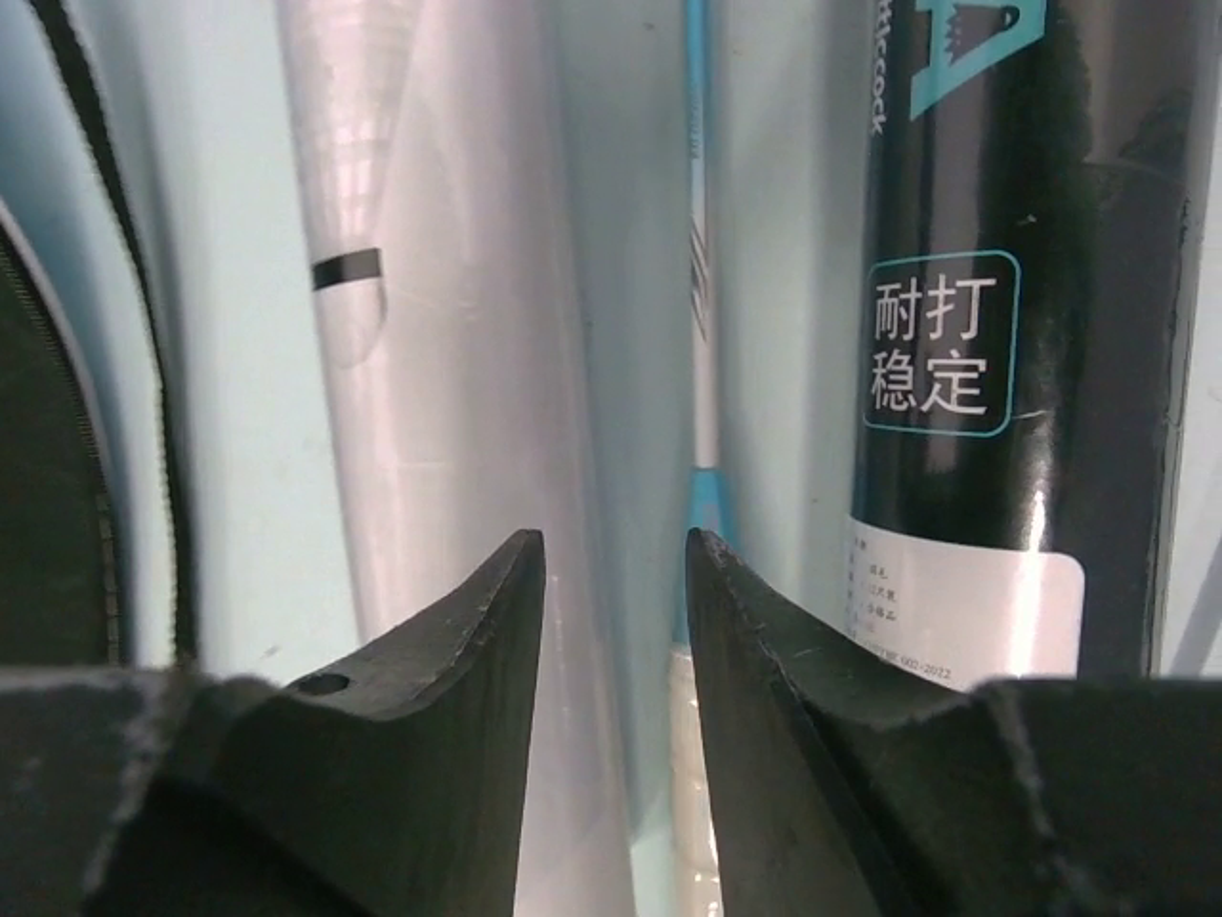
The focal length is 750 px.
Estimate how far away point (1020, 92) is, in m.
0.128
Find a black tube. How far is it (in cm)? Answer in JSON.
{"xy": [1041, 128], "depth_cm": 12.8}
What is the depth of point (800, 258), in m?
0.203
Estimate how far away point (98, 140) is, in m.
0.243
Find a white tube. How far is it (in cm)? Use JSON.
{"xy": [430, 167], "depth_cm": 15.5}
